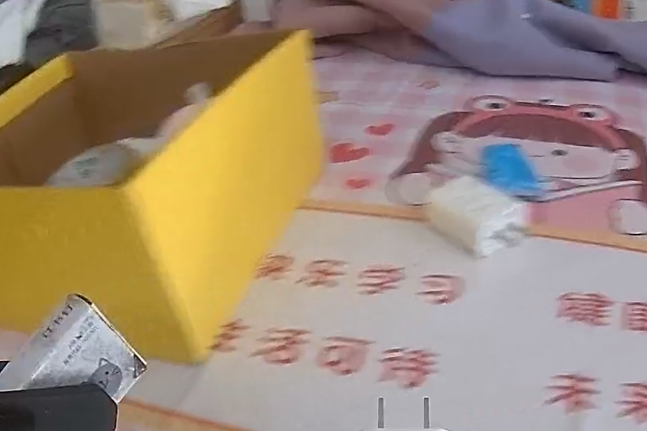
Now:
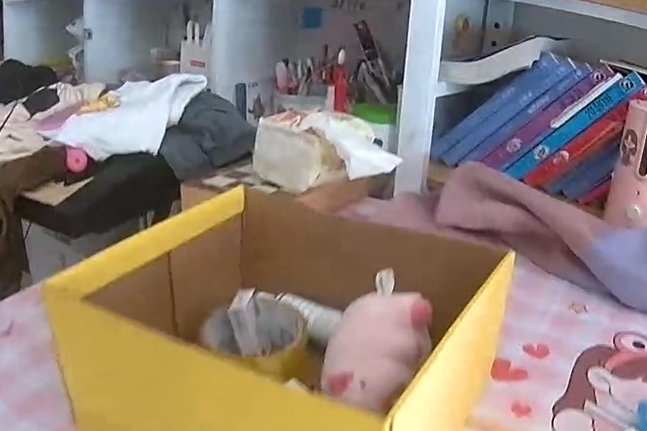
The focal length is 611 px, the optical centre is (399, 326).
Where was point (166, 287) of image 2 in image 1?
[7, 161]
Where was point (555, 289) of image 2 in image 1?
[404, 73]
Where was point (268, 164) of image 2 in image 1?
[109, 33]
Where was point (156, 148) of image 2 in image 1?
[19, 58]
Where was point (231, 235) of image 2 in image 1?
[63, 100]
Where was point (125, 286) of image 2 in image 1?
out of view
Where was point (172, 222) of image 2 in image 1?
[1, 101]
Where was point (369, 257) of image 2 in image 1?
[180, 78]
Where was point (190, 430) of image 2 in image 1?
[13, 268]
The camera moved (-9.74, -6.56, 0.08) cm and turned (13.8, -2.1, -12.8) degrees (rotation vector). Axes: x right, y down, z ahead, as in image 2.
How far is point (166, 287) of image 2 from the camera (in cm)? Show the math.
Match in image 1: (7, 161)
Lens distortion: too large to triangulate
Estimated depth ≈ 44.4 cm
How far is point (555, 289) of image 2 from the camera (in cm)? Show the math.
Match in image 1: (404, 73)
Lens distortion: too large to triangulate
Estimated depth ≈ 65.5 cm
